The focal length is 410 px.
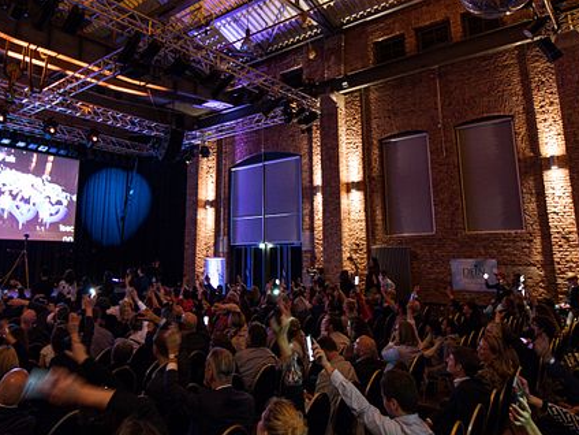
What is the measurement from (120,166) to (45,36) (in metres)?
6.90

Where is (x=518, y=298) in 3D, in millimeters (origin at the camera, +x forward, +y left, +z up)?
(7937, -4305, -1536)

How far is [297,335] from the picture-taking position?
13.9 feet

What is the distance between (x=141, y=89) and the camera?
1384 centimetres

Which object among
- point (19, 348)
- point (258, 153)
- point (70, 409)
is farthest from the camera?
point (258, 153)

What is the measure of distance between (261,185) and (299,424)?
12594 millimetres

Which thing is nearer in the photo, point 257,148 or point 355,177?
point 355,177

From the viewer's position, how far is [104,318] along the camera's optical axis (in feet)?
18.9

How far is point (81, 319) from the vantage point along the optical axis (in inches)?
193

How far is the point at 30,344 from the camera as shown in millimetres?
4607

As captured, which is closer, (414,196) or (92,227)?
(414,196)

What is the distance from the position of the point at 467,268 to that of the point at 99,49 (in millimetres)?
11475

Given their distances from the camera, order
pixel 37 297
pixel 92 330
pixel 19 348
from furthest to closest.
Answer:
pixel 37 297 > pixel 92 330 > pixel 19 348

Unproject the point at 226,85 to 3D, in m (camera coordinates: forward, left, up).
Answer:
(10.26, 1.60, 3.29)

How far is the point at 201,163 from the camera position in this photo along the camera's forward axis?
15931 mm

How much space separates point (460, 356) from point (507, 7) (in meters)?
2.97

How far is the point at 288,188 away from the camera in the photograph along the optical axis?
1365 centimetres

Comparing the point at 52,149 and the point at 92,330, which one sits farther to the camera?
the point at 52,149

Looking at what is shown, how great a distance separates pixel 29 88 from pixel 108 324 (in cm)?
736

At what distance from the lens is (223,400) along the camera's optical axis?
8.59 feet

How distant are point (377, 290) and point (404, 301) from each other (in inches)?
55.0

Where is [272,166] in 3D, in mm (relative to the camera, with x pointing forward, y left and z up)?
(14129, 612, 1755)

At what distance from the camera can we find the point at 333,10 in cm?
1213
